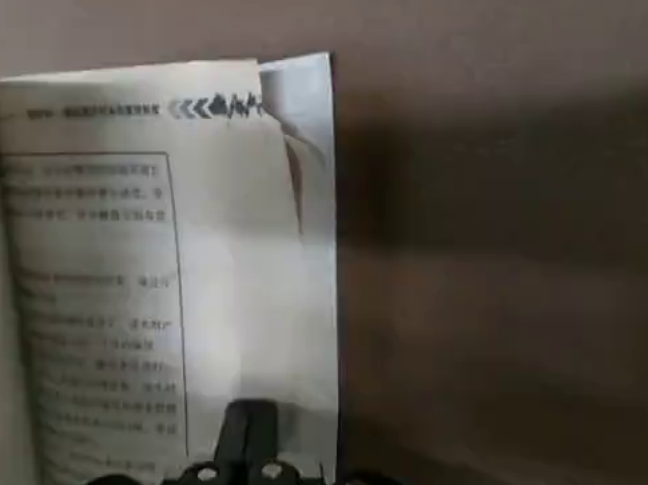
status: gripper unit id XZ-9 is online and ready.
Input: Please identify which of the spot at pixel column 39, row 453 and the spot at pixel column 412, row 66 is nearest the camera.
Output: That would be the spot at pixel column 412, row 66.
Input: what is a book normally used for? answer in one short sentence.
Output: a book is normally used for reading.
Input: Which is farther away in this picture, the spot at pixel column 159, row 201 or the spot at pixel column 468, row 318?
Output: The spot at pixel column 159, row 201 lies farther out.
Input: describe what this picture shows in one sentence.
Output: an open book with printed text and a torn page edge lies on a brown surface, with a black gripper at the bottom of the view.
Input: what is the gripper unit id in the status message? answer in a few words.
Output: the id is XZ-9
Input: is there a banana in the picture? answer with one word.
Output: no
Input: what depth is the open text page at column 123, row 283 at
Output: Roughly 152 mm.
